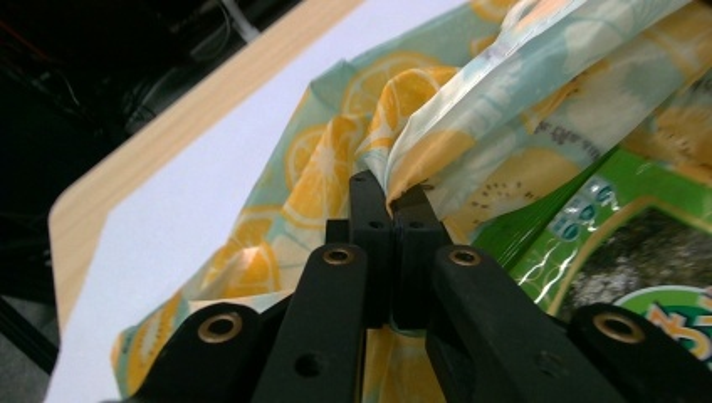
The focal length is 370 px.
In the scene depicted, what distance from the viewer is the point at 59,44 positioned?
137.0cm

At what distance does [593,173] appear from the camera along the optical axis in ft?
0.439

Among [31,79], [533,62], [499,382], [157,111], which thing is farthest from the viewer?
[157,111]

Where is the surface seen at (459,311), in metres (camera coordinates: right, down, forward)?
(0.017, 0.019, 0.062)

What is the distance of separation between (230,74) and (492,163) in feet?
0.938

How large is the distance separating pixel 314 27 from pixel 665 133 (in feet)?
0.864

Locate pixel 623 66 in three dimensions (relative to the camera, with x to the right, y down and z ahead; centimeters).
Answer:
(7.3, -3.7, 9.9)

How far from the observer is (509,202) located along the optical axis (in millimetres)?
107

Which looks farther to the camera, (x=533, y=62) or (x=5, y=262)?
(x=5, y=262)

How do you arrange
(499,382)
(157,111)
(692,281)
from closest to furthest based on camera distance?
(499,382), (692,281), (157,111)

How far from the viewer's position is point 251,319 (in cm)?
6.1

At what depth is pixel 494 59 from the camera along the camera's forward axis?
0.313 ft

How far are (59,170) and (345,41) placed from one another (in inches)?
52.71

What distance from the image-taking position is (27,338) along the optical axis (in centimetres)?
99.8

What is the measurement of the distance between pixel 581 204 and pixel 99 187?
354 millimetres

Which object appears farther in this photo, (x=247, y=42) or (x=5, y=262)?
(x=247, y=42)

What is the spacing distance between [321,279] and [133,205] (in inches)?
9.53

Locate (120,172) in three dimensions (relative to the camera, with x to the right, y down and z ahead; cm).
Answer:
(-20.4, -2.6, 31.2)

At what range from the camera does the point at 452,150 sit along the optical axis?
94mm

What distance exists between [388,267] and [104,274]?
22.7 centimetres

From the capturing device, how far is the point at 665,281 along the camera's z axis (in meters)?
0.114

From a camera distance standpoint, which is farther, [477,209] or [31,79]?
[31,79]

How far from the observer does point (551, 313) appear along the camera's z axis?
4.68 inches
